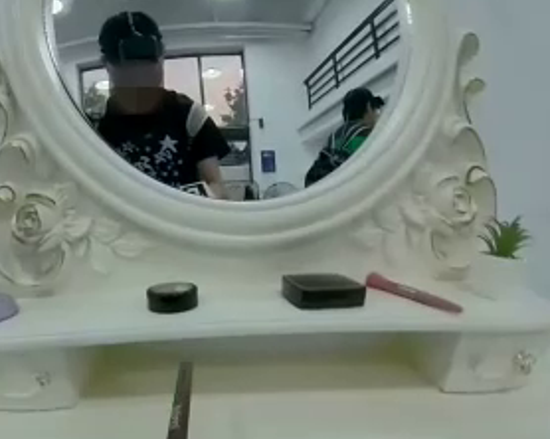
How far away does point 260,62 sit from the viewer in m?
4.634

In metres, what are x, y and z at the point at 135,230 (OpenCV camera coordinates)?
(-0.152, 0.006, 0.313)

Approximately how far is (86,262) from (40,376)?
148 millimetres

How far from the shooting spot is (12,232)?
0.263 meters

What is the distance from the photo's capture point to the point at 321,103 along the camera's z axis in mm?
5024

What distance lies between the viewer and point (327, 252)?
359mm

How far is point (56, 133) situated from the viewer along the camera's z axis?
27.8cm

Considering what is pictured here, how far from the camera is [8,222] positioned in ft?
0.896

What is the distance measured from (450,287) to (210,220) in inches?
11.62

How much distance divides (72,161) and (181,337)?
0.745ft

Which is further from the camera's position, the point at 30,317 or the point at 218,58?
the point at 218,58

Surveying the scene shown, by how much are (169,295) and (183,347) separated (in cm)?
10.9

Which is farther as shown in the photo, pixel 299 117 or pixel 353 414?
pixel 299 117

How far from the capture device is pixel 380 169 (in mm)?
353

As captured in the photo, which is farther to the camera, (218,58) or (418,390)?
(218,58)

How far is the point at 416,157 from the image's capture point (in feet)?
1.186

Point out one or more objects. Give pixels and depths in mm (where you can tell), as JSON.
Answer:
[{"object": "raised shelf", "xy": [62, 329], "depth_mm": 195}, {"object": "thin dark stick", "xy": [177, 420]}]

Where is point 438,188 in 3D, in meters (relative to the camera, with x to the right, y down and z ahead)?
(0.195, -0.044, 0.375)
